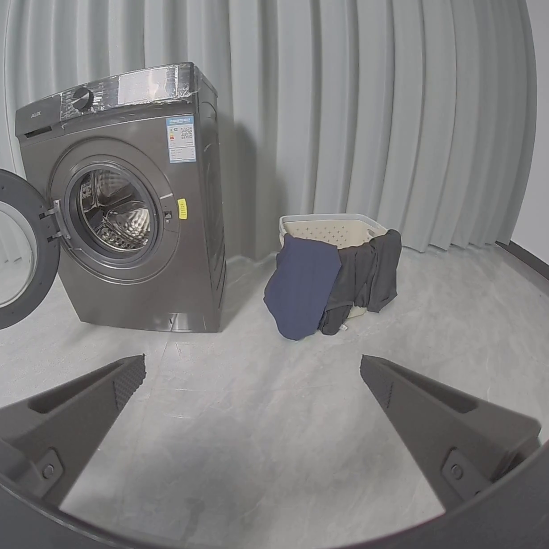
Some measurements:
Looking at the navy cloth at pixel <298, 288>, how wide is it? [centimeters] 19.6
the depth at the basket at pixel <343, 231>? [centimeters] 94.1
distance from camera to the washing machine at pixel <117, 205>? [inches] 35.6
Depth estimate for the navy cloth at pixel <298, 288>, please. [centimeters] 69.5
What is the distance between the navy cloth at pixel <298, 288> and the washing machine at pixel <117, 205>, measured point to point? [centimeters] 79.7
